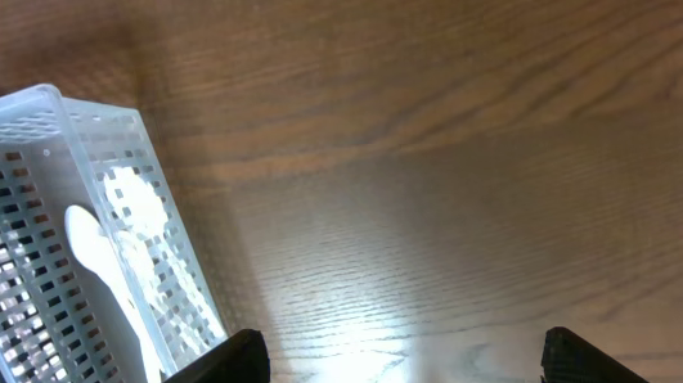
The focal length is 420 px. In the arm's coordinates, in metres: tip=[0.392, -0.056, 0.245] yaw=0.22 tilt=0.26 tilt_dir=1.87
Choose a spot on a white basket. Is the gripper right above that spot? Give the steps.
White basket: pixel (71, 147)
Going straight down, the gripper lands at: (406, 200)
Offset right in the image ~ -0.211 m
Offset up in the image ~ 0.045 m
Image right, in the arm's axes = (cos(yaw), sin(yaw)) = (cos(0.22), sin(0.22)) = (0.976, 0.218)
Image up, in the arm's axes = (-sin(yaw), cos(yaw)) = (-0.218, 0.976)
Move = offset right * image right + offset up * image up = -0.211 * (0.976, 0.218) + 0.045 * (-0.218, 0.976) = (-0.216, -0.002) m
Goal = tip + move = (0.392, -0.056) + (-0.216, -0.002) = (0.176, -0.058) m
Distance to move = sqrt((-0.216)**2 + (-0.002)**2) = 0.216 m
Lined up (within 0.02 m)? 0.216 >= 0.02, so no
